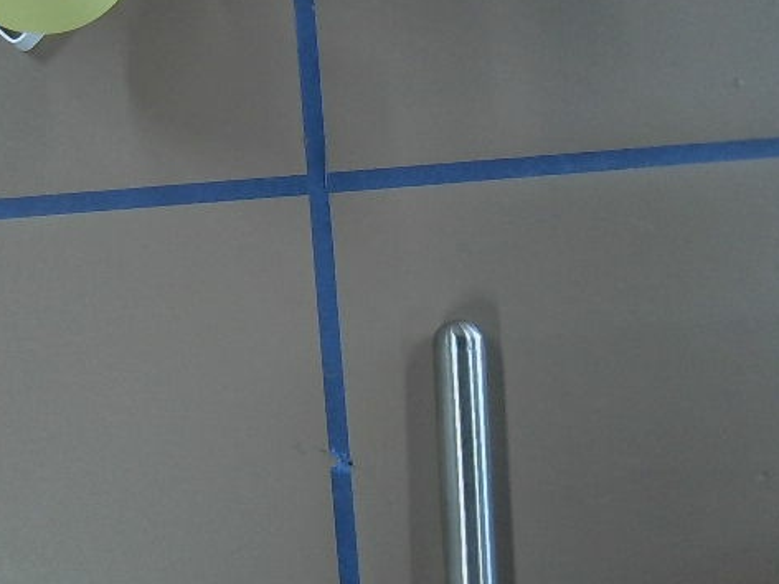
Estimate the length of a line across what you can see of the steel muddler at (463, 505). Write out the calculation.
Physical size ~ 2.2 cm
Opposite edges: (445, 507), (493, 504)
Size in the image = sqrt((493 - 445)**2 + (507 - 504)**2) = 48 px
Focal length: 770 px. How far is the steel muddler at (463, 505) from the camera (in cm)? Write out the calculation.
Distance = focal length * physical size / size in the image = 770 * 2.2 / 48 = 35.3 cm
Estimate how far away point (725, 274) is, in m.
0.372
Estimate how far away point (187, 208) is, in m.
0.371
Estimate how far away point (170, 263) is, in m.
0.372
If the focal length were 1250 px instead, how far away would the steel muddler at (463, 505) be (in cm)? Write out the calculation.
Distance = focal length * physical size / size in the image = 1250 * 2.2 / 48 = 57.3 cm
